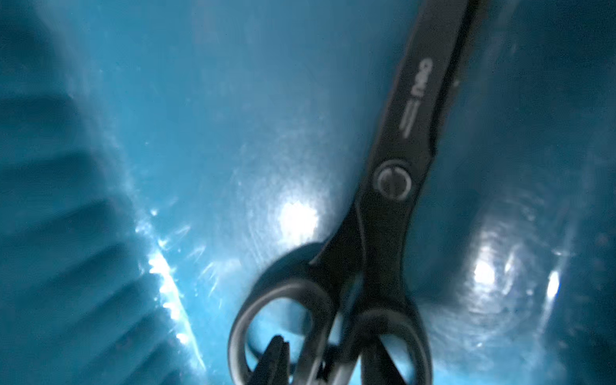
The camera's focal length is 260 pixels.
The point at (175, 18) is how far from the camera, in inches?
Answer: About 2.8 in
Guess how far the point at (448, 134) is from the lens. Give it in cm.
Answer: About 6.6 cm
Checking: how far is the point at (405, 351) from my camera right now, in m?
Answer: About 0.082 m
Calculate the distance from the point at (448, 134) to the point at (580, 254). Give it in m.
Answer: About 0.048 m
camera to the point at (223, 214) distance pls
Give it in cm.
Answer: About 9.2 cm
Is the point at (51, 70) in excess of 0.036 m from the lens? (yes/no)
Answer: Yes
